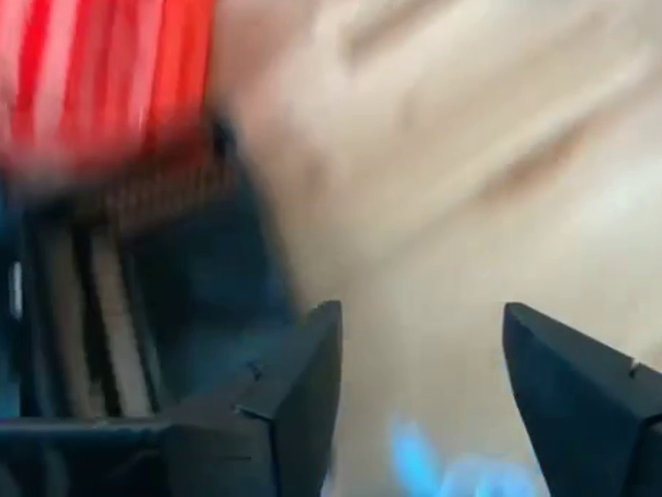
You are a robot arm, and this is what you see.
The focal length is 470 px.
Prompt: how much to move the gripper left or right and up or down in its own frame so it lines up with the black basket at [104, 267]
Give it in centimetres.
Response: Left: 15.2 cm, then down: 3.8 cm.

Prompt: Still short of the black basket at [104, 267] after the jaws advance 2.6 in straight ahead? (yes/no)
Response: Yes.

